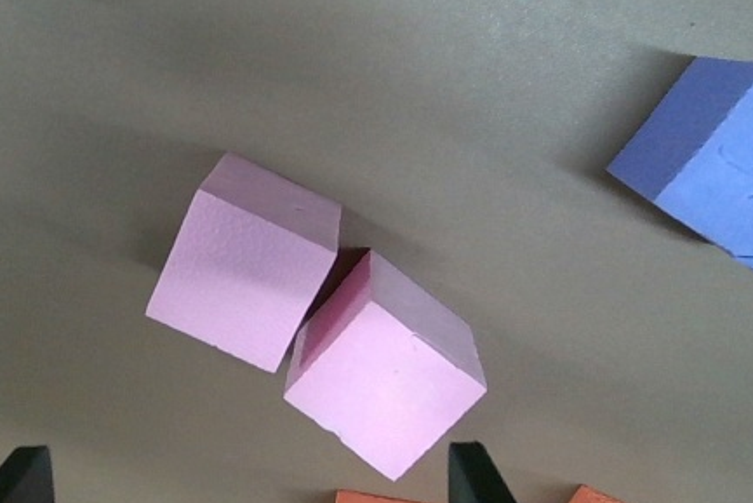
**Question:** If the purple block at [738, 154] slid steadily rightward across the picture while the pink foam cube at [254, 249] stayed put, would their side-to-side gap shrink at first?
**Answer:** no

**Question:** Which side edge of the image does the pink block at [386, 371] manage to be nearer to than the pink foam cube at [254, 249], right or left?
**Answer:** right

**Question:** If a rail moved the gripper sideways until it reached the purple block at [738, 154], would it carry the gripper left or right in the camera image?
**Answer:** right

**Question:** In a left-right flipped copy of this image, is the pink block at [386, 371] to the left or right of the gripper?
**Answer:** left

